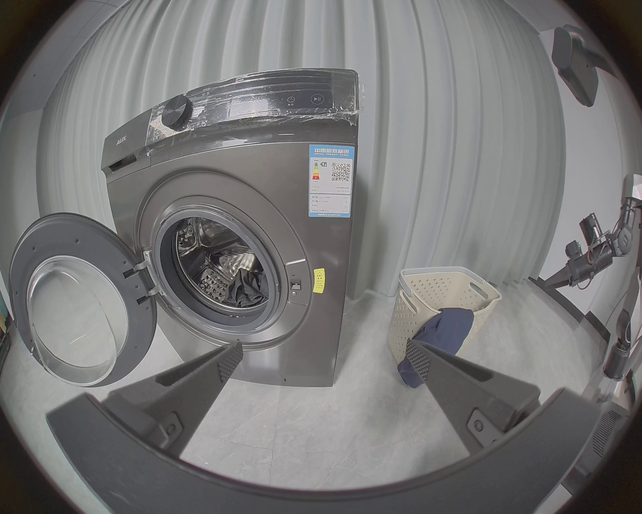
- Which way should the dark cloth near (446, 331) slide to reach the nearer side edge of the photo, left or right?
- Right
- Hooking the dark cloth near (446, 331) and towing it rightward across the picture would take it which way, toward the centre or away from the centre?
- Away from the centre
